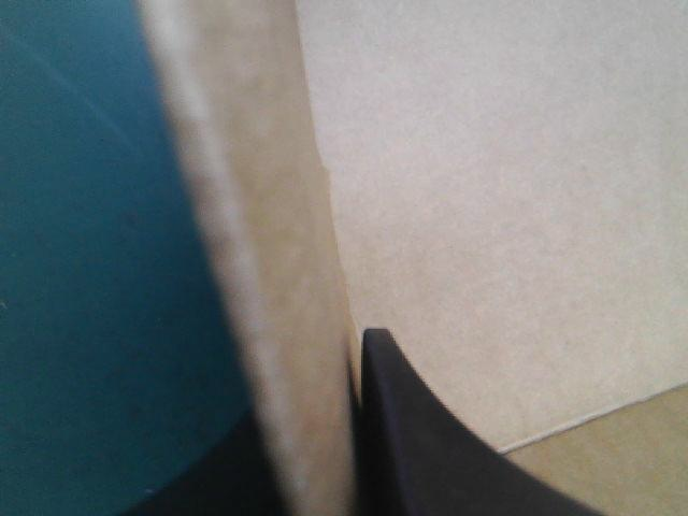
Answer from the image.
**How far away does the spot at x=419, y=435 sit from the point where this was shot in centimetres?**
7.6

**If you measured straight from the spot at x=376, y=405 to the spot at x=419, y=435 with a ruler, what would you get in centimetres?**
1.5

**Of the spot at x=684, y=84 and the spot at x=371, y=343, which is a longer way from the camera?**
spot at x=684, y=84

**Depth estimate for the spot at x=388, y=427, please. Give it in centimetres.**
7.9

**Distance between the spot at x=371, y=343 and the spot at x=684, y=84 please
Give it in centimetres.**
15.2

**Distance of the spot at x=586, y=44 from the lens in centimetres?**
17.6

